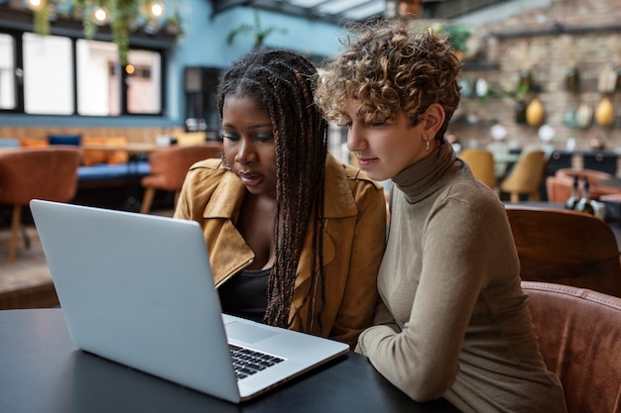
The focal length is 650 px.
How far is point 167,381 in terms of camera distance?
0.92m

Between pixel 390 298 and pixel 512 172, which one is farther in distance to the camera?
pixel 512 172

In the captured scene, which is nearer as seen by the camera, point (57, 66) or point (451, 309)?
point (451, 309)

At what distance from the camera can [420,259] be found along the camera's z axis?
3.34 feet

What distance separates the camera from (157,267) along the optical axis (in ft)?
2.70

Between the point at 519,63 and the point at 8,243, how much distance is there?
7603 millimetres

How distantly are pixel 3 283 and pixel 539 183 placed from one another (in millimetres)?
5638

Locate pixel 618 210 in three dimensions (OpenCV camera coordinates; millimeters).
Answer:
(1238, 16, 2594)

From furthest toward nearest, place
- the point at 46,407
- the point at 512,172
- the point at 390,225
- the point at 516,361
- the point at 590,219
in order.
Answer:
the point at 512,172 > the point at 590,219 > the point at 390,225 > the point at 516,361 > the point at 46,407

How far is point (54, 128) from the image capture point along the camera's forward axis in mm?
8211

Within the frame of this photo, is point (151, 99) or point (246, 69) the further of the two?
point (151, 99)

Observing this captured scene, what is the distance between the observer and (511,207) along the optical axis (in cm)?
201

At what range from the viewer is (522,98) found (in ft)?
31.9

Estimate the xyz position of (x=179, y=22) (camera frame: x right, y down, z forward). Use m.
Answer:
(-1.94, -2.72, 9.52)

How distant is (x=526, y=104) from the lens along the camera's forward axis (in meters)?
9.74

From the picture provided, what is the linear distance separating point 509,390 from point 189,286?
0.53 metres

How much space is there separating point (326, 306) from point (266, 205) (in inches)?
12.0

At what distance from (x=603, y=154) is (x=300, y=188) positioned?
812 centimetres

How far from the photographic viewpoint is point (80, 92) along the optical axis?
8898 mm

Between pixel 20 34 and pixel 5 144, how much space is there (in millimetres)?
1836

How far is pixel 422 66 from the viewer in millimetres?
1001

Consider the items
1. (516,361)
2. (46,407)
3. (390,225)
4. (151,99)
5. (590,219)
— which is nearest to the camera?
(46,407)

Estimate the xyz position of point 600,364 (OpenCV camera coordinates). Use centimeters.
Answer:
(52, 28, 116)
